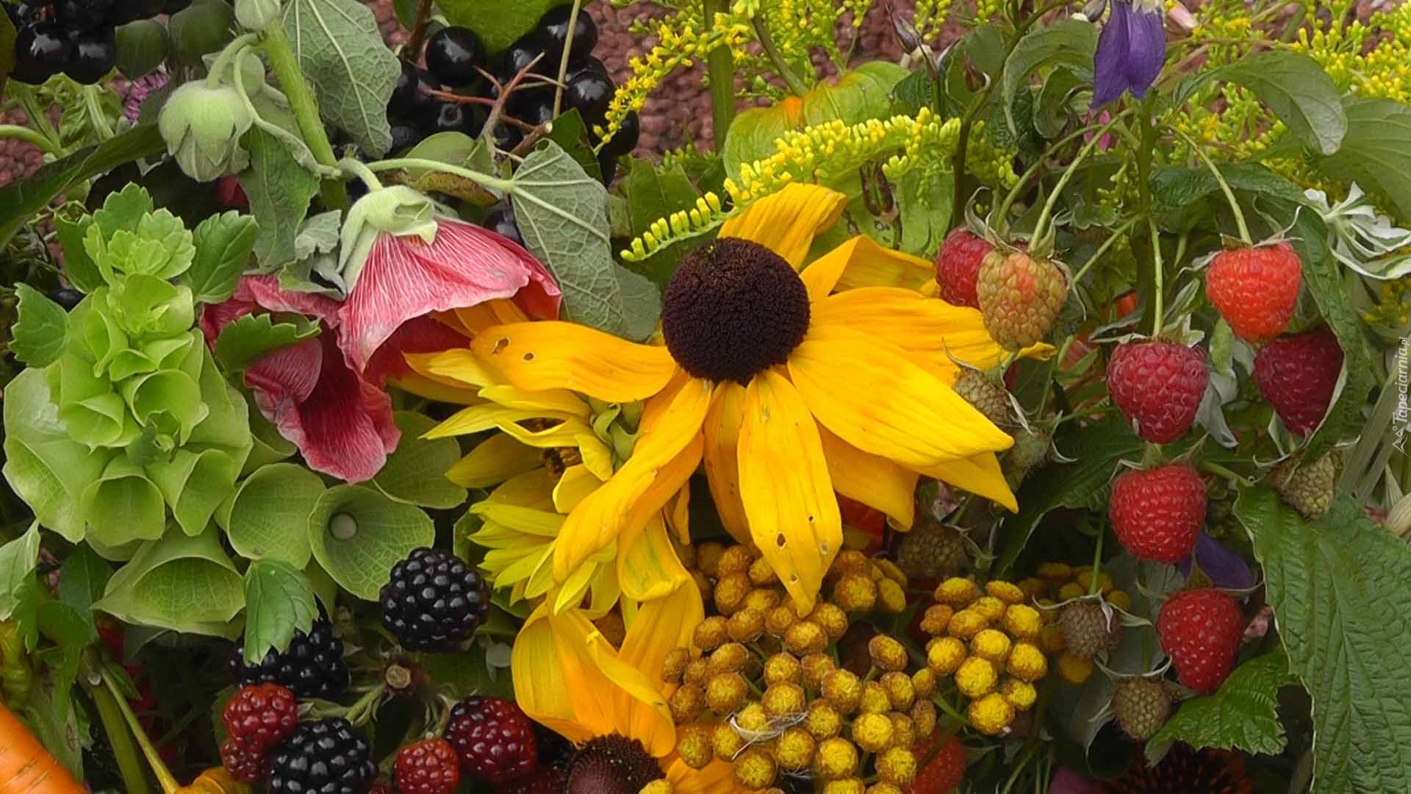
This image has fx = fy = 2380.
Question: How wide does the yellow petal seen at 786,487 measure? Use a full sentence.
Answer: From the image, the width of the yellow petal seen at 786,487 is estimated at 0.7 in.

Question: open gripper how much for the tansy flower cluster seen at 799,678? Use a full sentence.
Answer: The tansy flower cluster seen at 799,678 measures 2.0 in across.

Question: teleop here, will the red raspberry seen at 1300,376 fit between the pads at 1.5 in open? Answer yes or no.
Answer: yes

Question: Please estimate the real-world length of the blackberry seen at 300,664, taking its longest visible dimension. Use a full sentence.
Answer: The estimate for the length of the blackberry seen at 300,664 is 0.9 in.

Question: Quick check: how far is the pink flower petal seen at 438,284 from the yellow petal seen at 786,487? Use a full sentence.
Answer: As the crow flies, the pink flower petal seen at 438,284 to the yellow petal seen at 786,487 is 3.3 in.

